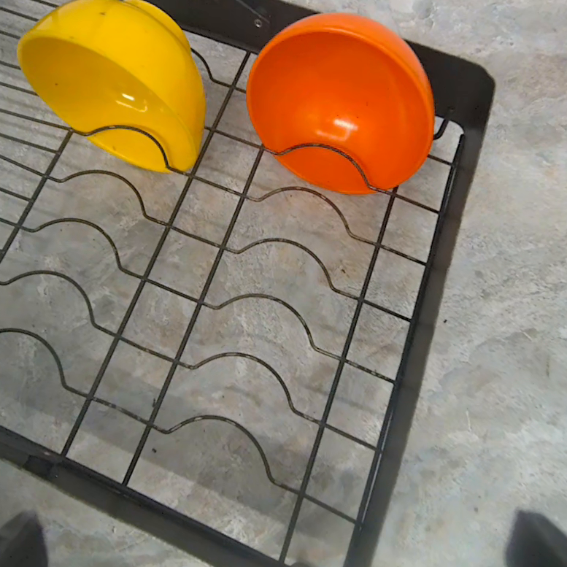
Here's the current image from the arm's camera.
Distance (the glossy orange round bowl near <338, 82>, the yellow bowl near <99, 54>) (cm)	13.4
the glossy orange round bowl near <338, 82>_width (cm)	10.9
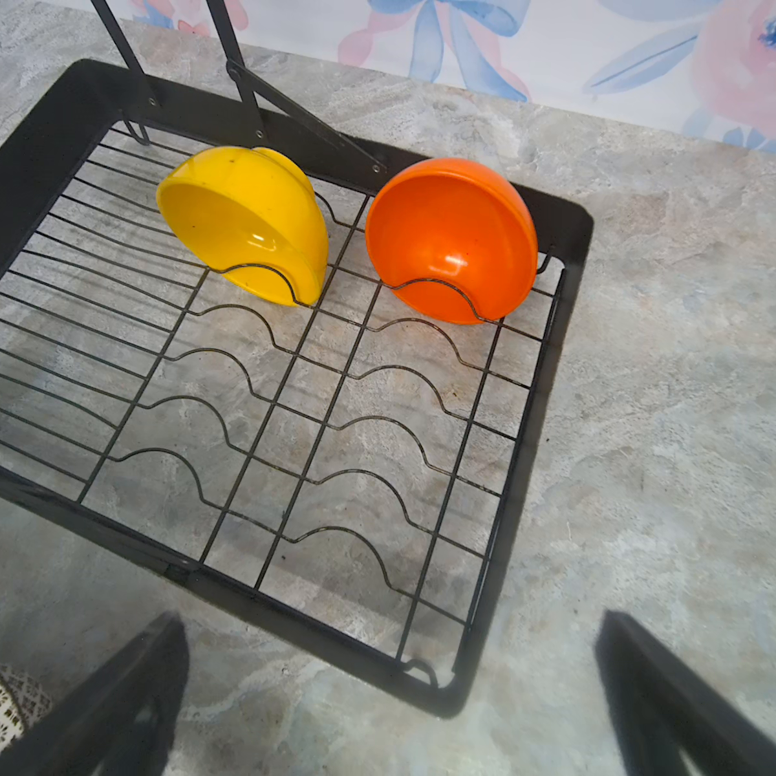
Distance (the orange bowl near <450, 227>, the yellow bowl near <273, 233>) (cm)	11.2
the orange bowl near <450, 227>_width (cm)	10.9
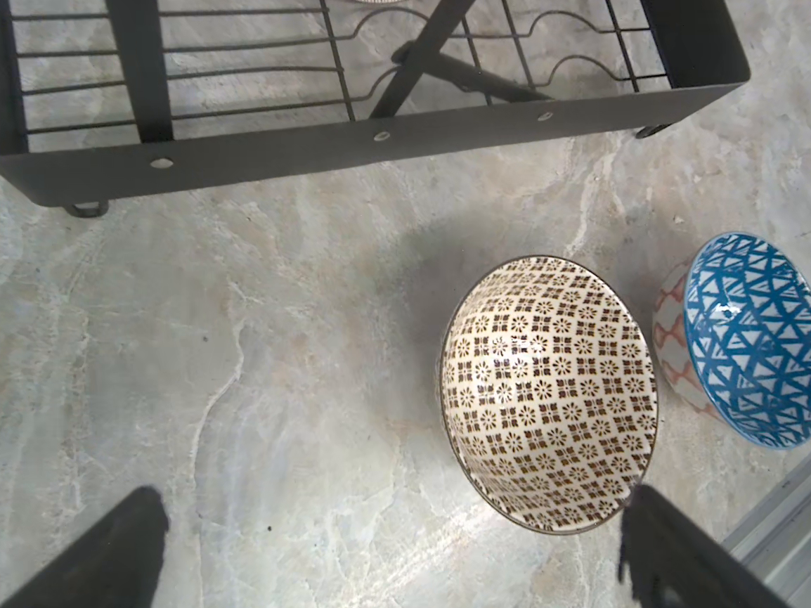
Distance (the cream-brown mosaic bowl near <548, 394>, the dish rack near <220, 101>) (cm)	24.2
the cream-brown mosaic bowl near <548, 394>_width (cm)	11.0
